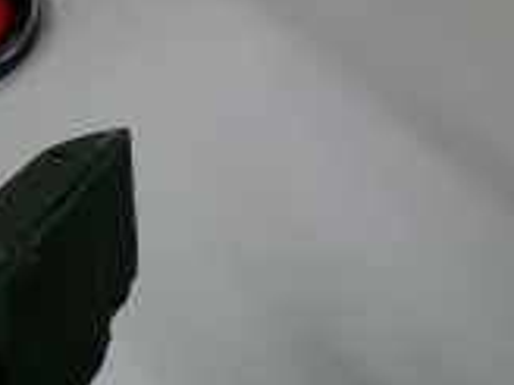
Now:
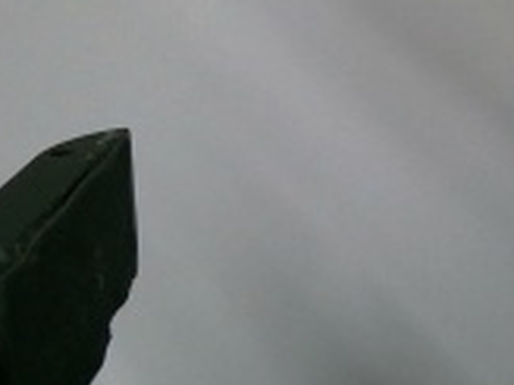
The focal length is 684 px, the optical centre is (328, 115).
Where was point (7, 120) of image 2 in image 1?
hidden
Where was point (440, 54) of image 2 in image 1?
[435, 131]
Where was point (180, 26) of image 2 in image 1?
[196, 108]
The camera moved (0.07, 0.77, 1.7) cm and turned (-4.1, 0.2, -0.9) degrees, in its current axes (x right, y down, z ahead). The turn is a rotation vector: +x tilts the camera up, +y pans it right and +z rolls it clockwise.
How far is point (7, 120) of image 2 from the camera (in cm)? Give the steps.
Same point in image 1: hidden, so can't triangulate
Depth by eye: about 18.6 cm
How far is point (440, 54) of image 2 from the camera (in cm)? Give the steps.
Same point in image 1: (435, 131)
Lens distortion: small
Corrected for the turn = (435, 131) rotated by (4.1, -0.2, 0.9) degrees = (433, 84)
Disparity in y = 84 - 54 = 30 px
Pixels from centre = 84 - 115 = -31 px
Depth = (focal length * move down - pixels from centre * move ahead) / disparity = (684 * 0.77 - (-31) * 1.7) / 30 = (526.68 - (-52.7)) / 30 = 579.38 / 30 = 19.3 cm
